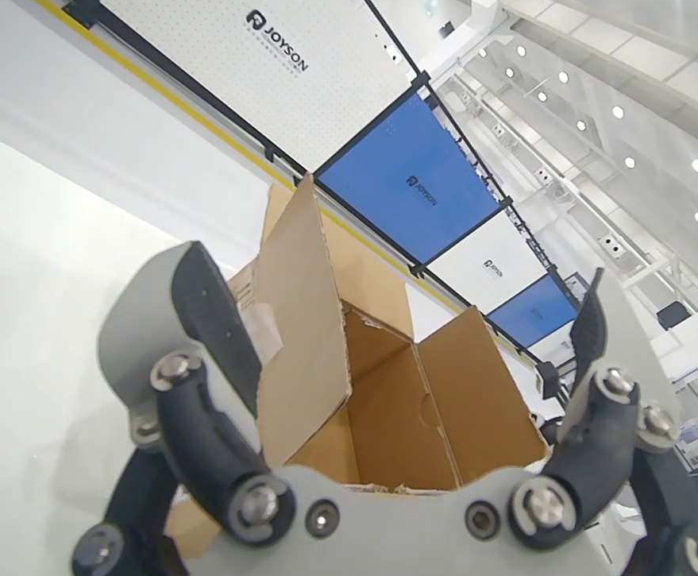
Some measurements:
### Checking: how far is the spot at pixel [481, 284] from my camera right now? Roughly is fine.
4.1 m

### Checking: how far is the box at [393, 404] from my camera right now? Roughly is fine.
0.6 m

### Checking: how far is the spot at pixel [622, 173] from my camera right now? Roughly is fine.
6.4 m

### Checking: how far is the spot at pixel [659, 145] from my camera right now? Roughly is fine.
5.5 m

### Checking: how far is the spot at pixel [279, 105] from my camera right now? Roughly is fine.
2.4 m

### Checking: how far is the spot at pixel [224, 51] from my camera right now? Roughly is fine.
2.1 m

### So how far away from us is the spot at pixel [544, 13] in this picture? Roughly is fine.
6.0 m

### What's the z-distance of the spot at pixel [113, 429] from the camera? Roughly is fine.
0.4 m

